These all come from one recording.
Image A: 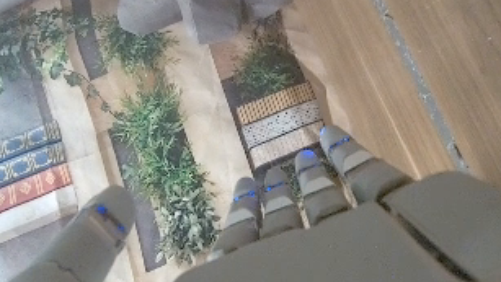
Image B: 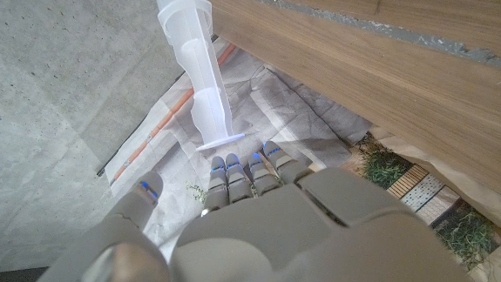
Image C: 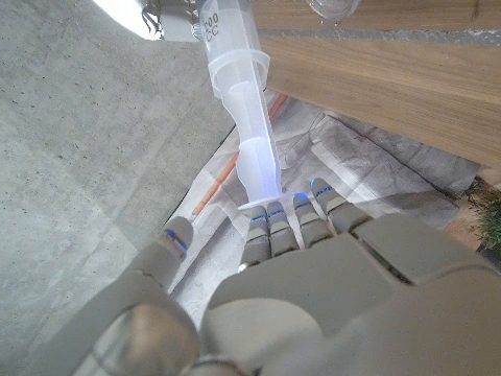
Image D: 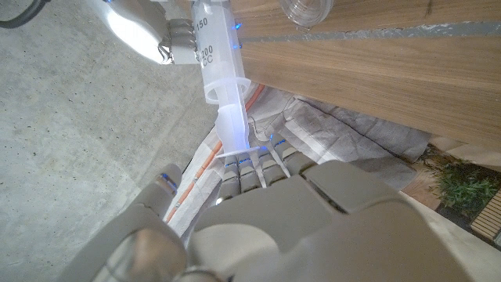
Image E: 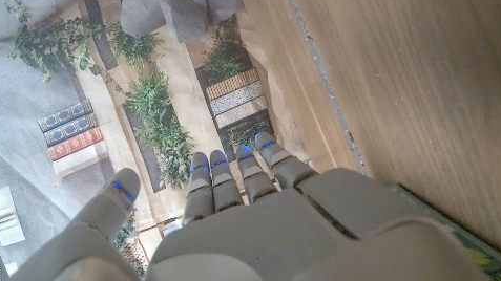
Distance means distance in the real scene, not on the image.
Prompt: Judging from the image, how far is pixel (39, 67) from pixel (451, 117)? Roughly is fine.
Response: ~70cm

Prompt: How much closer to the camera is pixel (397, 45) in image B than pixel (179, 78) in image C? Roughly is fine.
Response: 51cm

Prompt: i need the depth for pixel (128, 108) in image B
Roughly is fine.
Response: ~88cm

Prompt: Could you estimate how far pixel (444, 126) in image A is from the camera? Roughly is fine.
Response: ~27cm

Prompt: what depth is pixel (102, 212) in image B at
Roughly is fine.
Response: ~108cm

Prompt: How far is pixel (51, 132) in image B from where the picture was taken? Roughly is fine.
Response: ~73cm

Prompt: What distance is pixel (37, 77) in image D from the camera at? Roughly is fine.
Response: ~57cm

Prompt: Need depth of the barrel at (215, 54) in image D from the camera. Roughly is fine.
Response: ~18cm

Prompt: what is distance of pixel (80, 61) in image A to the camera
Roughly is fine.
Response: ~56cm

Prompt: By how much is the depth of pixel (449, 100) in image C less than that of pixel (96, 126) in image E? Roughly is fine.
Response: 17cm

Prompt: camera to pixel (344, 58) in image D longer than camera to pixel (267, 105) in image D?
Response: no

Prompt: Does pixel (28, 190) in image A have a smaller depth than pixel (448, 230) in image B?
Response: no

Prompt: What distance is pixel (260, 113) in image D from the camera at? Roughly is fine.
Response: ~78cm

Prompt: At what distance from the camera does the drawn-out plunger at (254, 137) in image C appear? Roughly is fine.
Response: ~17cm

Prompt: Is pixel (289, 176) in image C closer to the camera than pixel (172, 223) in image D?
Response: yes

